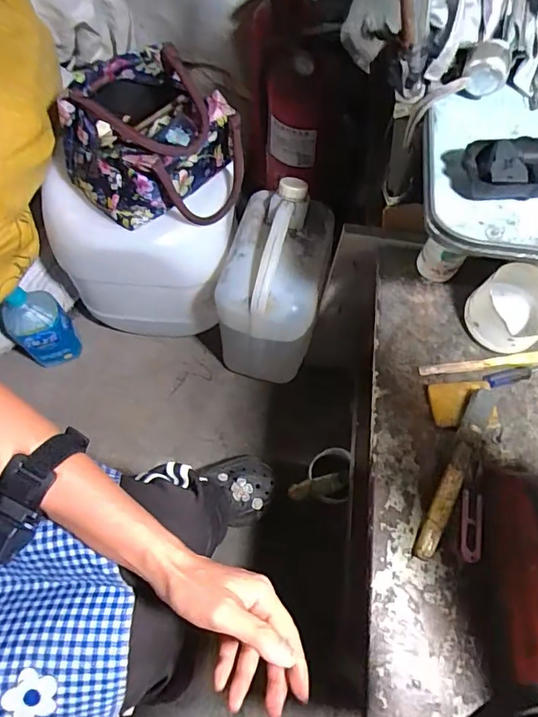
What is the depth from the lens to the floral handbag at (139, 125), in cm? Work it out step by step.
Opposite edges: (60, 136), (240, 136)
Real size parallel to the image plane: about 25.7 cm
Size in the image = 240 - 60 = 180 px
Focal length: about 480 px
Depth = focal length * real size / size in the image = 480 * 25.7 / 180 = 68.5 cm
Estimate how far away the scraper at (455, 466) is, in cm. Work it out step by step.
Opposite edges: (488, 389), (419, 559)
Real size parallel to the image plane: about 19.1 cm
Size in the image = sqrt((488 - 419)^2 + (559 - 389)^2) = 183 px
Depth = focal length * real size / size in the image = 480 * 19.1 / 183 = 50.1 cm
